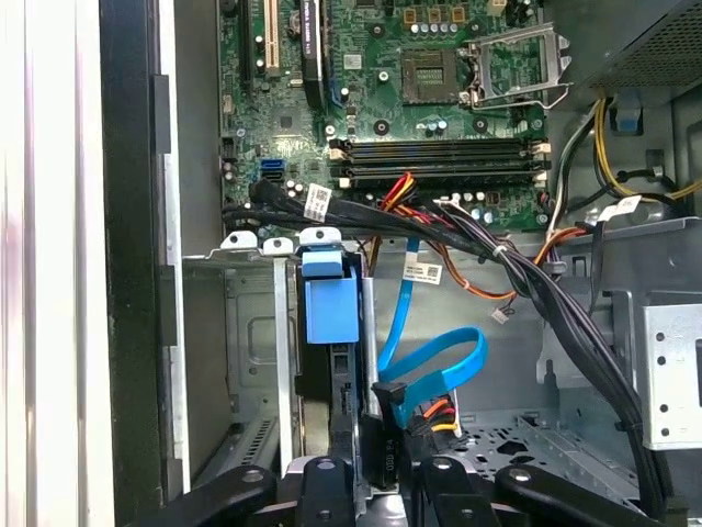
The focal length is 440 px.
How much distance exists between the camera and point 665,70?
10.97 inches

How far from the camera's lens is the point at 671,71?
281 millimetres

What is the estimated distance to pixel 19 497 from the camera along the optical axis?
338 millimetres

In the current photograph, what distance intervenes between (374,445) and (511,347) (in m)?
0.22

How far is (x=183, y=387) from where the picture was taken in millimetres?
174

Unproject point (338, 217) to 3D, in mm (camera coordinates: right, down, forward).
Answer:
(-6, -29, 253)

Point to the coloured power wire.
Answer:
[438, 412]

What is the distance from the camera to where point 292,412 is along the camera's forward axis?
0.613 ft

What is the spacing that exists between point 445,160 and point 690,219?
15.9cm

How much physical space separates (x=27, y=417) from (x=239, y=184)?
24.9 centimetres

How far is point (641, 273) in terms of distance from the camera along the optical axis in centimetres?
23.1

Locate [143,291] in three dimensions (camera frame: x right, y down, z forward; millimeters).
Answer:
(-79, 9, 166)

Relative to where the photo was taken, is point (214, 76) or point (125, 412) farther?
point (214, 76)

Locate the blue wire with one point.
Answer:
(439,347)

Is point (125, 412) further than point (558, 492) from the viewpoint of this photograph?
Yes

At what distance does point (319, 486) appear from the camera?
100mm

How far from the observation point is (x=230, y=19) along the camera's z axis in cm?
32.7

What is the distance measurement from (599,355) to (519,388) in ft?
0.42

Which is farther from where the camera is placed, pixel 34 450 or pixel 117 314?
pixel 34 450
